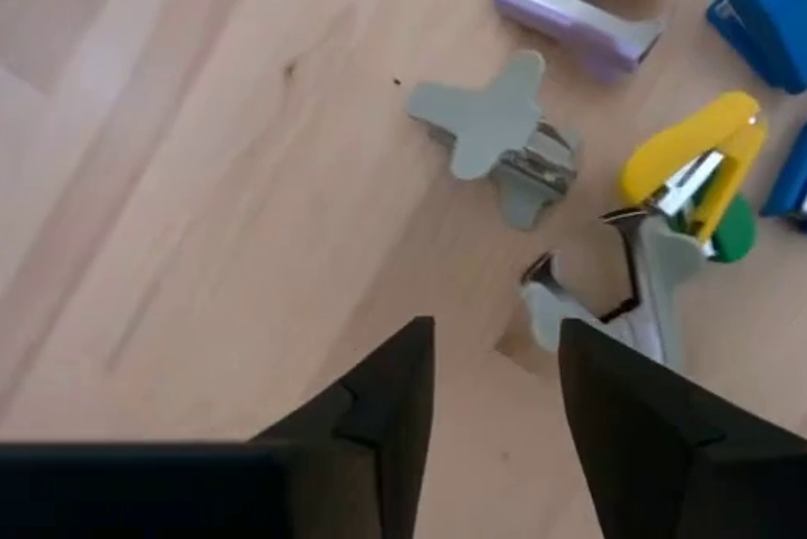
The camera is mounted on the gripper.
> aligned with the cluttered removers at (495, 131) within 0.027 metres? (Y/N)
N.
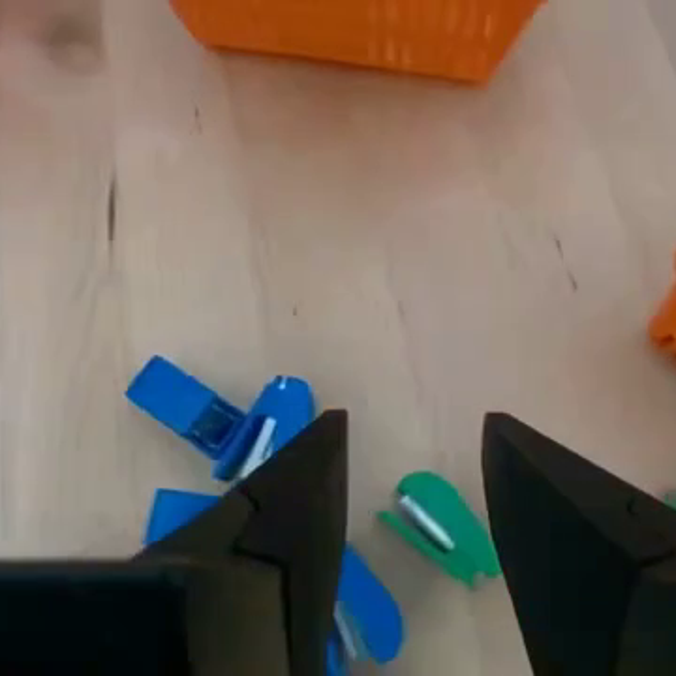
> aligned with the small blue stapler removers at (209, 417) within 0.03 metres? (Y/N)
N.
